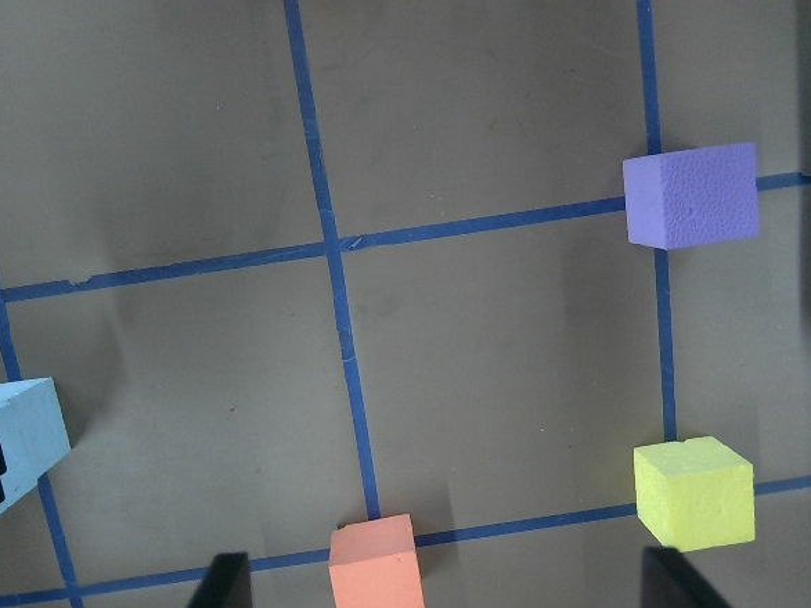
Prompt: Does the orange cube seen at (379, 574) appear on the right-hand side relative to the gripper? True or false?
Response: false

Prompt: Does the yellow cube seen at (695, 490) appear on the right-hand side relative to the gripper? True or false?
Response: true

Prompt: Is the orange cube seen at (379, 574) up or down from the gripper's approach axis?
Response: down

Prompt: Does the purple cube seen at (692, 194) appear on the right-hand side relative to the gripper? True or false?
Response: true

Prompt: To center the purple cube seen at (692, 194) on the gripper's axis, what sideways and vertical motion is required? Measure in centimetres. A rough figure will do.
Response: right 17 centimetres, up 12 centimetres

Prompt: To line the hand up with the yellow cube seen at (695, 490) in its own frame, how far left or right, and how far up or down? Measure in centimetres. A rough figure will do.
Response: right 19 centimetres, down 8 centimetres

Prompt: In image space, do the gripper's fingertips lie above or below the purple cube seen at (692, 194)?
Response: below

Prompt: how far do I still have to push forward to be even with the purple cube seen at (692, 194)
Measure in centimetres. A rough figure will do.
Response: 25 centimetres

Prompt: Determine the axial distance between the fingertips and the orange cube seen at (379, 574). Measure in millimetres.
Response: 272 millimetres

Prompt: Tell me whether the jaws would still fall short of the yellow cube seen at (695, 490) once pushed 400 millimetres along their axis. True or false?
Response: false

